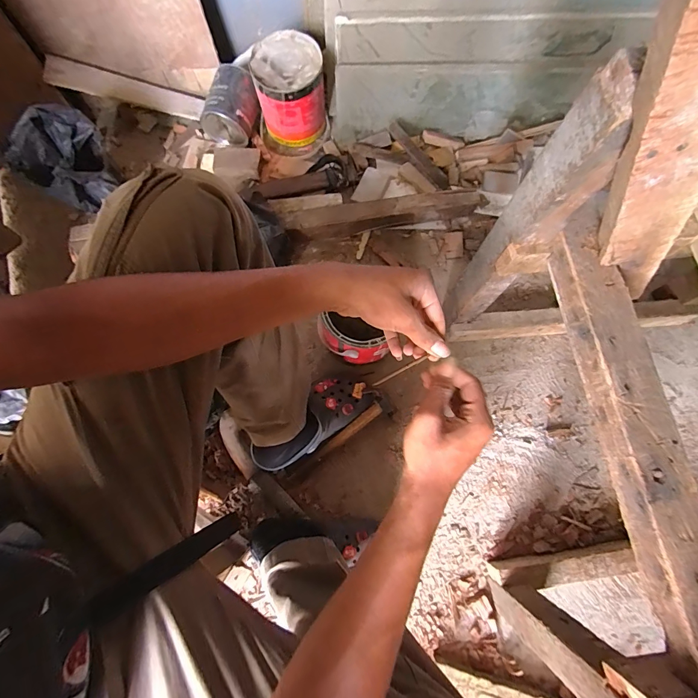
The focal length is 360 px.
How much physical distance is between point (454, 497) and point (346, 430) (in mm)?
242

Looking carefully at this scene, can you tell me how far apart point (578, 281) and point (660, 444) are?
190mm

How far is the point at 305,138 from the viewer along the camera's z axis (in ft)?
2.871

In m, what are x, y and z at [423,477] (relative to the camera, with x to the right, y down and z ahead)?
(0.067, 0.114, 0.323)

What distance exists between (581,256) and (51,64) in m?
1.101

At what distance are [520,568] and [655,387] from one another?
410 mm

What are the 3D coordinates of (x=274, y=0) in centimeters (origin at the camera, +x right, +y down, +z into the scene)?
(-16.1, -75.4, 78.8)

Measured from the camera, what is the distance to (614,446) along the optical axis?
38.6cm

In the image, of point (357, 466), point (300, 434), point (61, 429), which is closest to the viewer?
point (61, 429)

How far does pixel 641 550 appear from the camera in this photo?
0.363 metres

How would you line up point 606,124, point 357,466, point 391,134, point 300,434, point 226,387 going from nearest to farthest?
point 606,124 → point 226,387 → point 300,434 → point 357,466 → point 391,134

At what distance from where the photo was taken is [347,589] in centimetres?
31.1

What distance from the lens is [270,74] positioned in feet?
2.465

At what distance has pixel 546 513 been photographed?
0.688 m

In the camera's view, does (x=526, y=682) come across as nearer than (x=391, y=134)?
Yes

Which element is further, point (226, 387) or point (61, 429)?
point (226, 387)

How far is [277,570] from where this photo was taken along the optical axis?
1.738ft

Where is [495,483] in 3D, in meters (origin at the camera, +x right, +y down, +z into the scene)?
(0.285, 0.261, 0.707)

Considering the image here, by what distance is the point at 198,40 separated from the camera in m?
0.797

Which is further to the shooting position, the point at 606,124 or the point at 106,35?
the point at 106,35

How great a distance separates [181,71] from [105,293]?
86.4 cm

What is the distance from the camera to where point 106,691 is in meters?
0.296

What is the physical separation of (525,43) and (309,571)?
110.8cm
